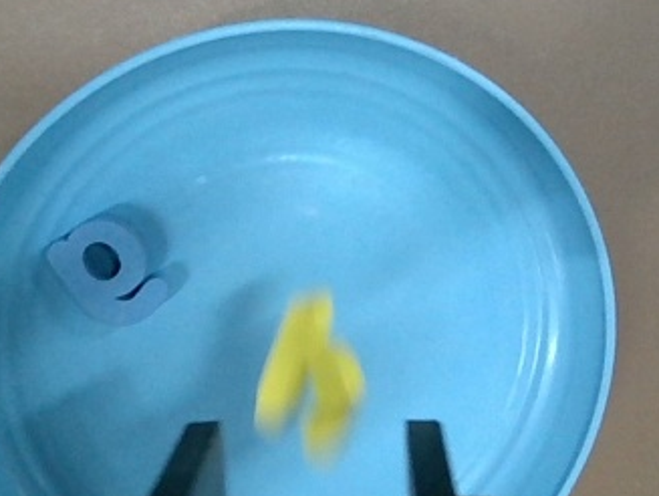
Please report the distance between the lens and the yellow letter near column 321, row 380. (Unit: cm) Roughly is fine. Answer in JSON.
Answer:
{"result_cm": 25}
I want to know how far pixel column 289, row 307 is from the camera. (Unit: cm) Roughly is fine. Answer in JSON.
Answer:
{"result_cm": 24}
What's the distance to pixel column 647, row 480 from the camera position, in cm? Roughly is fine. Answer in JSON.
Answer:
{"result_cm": 29}
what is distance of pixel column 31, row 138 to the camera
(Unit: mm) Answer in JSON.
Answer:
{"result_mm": 200}
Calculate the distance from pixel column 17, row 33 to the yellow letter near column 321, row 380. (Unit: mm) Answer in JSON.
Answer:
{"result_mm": 136}
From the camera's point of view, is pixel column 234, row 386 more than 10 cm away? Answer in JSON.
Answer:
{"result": true}
